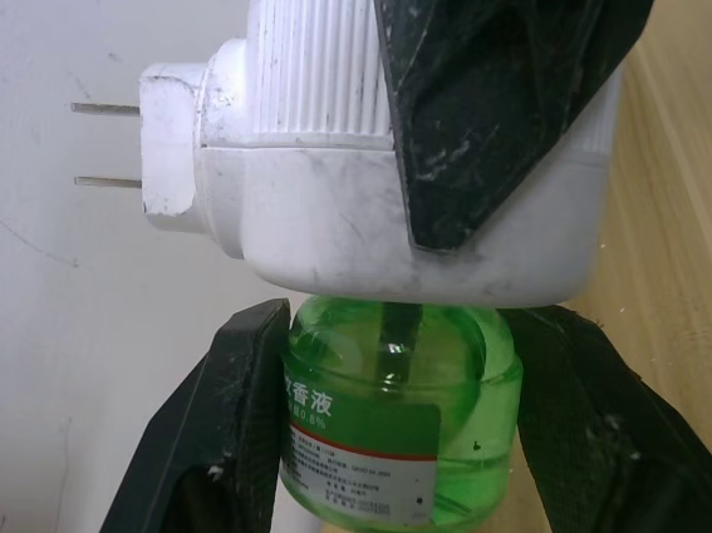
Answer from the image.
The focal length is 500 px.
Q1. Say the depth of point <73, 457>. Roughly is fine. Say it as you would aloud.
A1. Seven inches

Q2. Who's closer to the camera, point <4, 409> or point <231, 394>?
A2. Point <231, 394>

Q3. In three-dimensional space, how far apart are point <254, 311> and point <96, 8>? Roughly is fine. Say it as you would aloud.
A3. Nine inches

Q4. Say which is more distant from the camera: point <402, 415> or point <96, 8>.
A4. Point <96, 8>

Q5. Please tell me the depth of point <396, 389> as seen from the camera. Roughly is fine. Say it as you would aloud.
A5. Three inches

